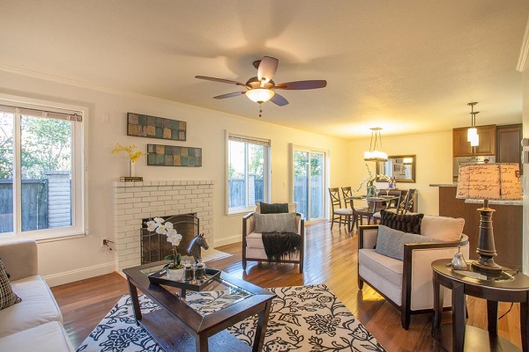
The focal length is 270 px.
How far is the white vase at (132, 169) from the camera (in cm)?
364.1
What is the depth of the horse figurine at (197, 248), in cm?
212.1
